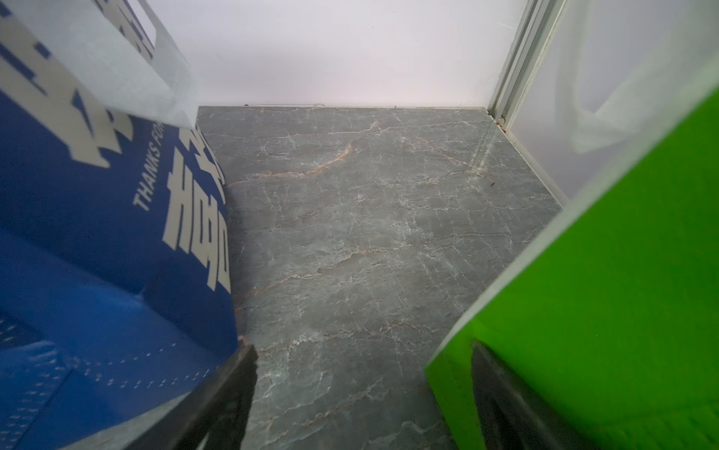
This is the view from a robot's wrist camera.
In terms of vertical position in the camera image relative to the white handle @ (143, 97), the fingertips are further down.
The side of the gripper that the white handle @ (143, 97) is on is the left.
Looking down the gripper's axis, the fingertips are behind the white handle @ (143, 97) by 58 millimetres.
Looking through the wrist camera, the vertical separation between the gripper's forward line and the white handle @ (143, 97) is 83 millimetres up.
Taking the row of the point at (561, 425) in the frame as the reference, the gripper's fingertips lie above it.
